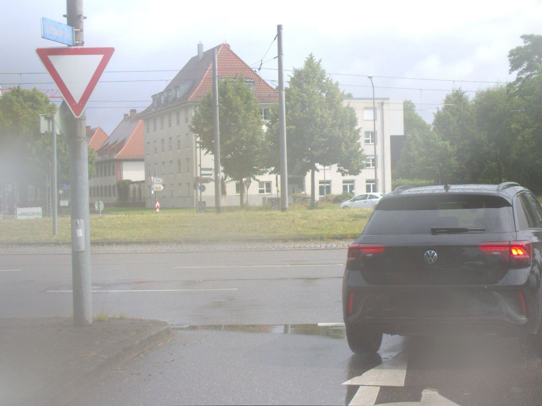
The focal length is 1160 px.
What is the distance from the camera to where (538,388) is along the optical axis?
942 centimetres

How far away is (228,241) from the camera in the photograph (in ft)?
91.4

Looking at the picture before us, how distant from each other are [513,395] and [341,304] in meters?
1.59

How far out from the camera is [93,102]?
39.6 feet

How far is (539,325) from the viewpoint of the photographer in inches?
370

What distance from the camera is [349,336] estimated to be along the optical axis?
9834 mm

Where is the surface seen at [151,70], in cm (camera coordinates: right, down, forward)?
(-124, -137, 1210)

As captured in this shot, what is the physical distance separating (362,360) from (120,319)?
365 centimetres

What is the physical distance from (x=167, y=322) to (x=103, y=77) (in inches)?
109

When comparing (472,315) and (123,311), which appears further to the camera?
(123,311)

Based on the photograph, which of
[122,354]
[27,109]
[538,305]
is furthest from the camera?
[27,109]

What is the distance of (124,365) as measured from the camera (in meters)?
9.87

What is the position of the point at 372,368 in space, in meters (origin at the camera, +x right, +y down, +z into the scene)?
(0.84, 1.36, 9.61)

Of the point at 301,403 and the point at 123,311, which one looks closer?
the point at 301,403

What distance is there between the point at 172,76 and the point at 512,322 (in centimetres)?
461

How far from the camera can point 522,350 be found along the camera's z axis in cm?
935

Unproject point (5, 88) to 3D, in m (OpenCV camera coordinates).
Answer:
(-2.72, -1.17, 11.90)

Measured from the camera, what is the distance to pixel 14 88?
1191cm

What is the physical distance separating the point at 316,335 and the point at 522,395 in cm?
175

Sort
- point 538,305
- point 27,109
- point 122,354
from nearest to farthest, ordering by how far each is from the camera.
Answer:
point 538,305 → point 122,354 → point 27,109

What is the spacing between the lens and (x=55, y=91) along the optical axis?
12314 mm

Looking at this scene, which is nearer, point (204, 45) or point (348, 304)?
point (348, 304)

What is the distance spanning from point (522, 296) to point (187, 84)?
4454 millimetres
